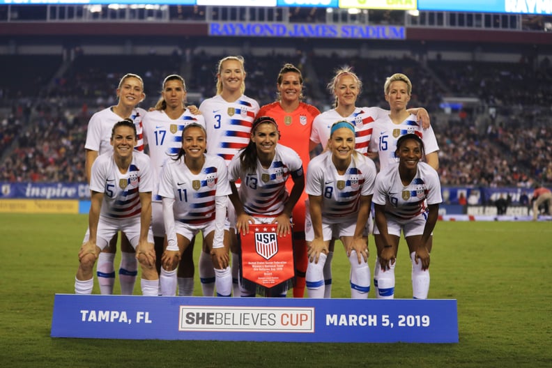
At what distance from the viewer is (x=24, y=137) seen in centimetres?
3419

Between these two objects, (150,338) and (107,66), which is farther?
(107,66)

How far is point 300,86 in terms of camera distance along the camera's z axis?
21.4 ft

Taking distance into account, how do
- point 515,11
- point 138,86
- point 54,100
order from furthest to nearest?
point 54,100 → point 515,11 → point 138,86

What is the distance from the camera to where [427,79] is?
40875 mm

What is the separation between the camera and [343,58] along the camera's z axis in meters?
42.3

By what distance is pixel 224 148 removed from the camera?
6520 millimetres

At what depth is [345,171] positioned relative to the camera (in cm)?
595

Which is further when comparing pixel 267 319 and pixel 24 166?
pixel 24 166

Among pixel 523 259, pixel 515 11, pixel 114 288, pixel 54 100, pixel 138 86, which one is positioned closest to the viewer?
pixel 138 86

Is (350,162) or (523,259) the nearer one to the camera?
(350,162)

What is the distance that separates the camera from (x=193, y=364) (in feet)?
15.5

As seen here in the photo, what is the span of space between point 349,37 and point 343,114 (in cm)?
3230

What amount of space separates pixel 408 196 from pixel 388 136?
78cm

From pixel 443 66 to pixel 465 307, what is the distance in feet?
122

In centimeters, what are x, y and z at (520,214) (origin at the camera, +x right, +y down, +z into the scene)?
(920, 114, 2592)

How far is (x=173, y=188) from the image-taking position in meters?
5.96

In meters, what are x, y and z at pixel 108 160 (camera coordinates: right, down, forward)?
(-1.45, -0.20, 5.96)

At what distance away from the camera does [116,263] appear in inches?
442

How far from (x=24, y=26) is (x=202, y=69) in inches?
408

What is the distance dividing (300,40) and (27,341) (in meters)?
38.9

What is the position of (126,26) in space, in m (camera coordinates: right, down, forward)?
(-8.60, -9.04, 39.72)

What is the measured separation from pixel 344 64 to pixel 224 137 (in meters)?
36.2
